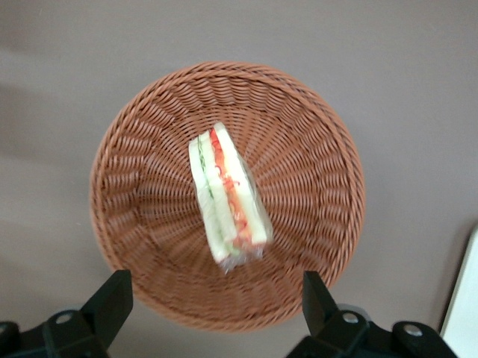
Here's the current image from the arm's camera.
Query: From the tips of the fingers, how far forward along the approach axis is the sandwich? A rough figure will do.
Result: ~98 mm.
Query: Where does the round reddish-brown wicker basket located at (314,149) lie vertically with respect to the gripper's line of approach, according to the wrist camera? A rough figure will do.
Result: 61 mm up.
